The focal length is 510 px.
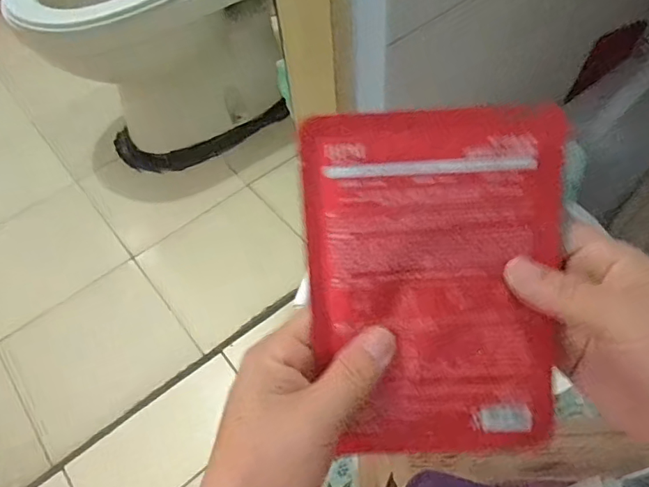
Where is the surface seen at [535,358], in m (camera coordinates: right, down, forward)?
(0.104, 0.056, 0.245)

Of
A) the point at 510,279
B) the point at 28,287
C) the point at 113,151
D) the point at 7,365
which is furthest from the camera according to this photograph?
the point at 113,151

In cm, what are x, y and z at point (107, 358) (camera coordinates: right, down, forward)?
(-41.4, 22.0, 98.2)

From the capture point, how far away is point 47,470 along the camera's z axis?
846 mm

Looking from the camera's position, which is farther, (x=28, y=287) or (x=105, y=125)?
(x=105, y=125)

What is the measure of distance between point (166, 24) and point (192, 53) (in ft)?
0.261

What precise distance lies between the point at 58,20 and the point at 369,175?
3.272ft

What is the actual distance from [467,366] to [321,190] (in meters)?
0.111

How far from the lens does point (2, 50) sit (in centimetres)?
155.3

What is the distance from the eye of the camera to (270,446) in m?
0.212

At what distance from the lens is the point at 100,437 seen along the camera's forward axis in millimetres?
877

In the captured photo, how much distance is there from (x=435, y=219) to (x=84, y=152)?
1.275 m

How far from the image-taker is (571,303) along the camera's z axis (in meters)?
0.213

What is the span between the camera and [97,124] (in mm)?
1342

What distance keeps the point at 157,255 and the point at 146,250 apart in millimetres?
33

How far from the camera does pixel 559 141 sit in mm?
221

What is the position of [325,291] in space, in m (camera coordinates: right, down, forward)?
(0.001, 0.023, 0.240)

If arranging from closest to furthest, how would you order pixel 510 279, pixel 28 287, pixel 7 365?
1. pixel 510 279
2. pixel 7 365
3. pixel 28 287

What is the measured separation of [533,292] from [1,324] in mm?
1109

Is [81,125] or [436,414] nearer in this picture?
[436,414]

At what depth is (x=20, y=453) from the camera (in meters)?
0.876

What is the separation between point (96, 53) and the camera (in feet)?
3.465

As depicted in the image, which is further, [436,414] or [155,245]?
[155,245]
